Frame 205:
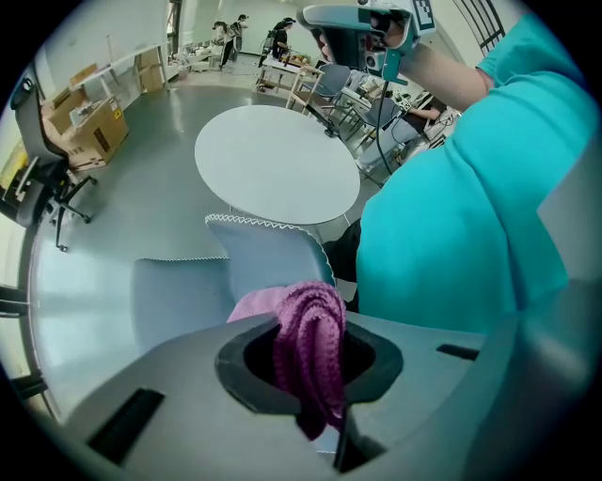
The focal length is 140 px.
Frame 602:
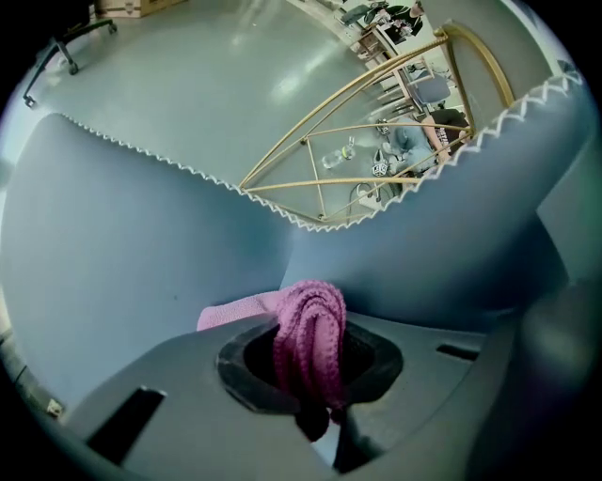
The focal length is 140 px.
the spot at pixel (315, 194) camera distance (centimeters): 73
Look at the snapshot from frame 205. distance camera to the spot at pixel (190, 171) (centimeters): 90
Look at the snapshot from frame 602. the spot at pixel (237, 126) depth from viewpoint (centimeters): 50
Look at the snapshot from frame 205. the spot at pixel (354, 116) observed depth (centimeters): 216
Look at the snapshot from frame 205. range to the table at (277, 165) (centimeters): 35
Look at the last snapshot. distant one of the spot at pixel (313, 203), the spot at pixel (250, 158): spot at pixel (313, 203)
